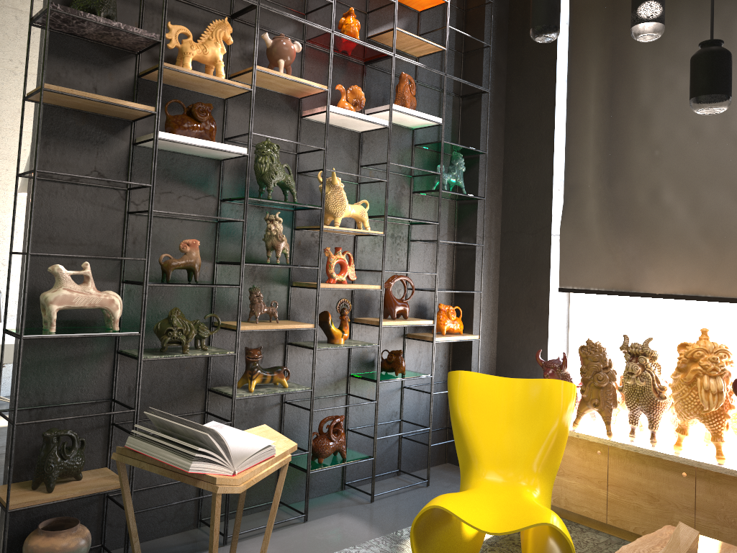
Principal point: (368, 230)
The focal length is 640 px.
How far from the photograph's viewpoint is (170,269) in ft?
10.0

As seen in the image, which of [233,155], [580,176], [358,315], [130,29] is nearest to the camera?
[130,29]

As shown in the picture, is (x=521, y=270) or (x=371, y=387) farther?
(x=521, y=270)

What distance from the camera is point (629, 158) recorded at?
13.6ft

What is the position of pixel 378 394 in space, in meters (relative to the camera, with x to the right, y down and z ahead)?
(0.06, 0.99, 3.85)

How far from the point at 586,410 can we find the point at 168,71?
9.43 ft

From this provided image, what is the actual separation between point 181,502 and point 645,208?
3.17m

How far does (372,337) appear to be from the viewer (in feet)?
13.8

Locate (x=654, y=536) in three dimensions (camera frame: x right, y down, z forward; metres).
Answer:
(1.23, 1.31, 2.74)

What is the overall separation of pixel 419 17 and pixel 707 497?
11.2 ft

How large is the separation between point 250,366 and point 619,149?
9.00 ft

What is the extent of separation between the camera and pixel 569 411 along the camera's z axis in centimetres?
313

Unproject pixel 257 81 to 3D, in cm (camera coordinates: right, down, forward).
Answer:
(-61, -82, 350)

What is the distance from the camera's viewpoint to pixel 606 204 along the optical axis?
4.29 m

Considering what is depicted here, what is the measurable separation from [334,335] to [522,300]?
1.65 metres

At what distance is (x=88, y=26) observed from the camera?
111 inches

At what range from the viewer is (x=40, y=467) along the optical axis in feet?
8.69

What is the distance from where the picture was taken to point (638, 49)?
4164 mm

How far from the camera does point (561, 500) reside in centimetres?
368

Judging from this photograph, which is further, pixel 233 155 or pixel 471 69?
pixel 471 69

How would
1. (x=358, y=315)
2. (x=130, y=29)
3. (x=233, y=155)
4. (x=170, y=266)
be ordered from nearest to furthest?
(x=130, y=29), (x=170, y=266), (x=233, y=155), (x=358, y=315)

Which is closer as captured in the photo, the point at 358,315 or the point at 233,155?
the point at 233,155

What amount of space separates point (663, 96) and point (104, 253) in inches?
135
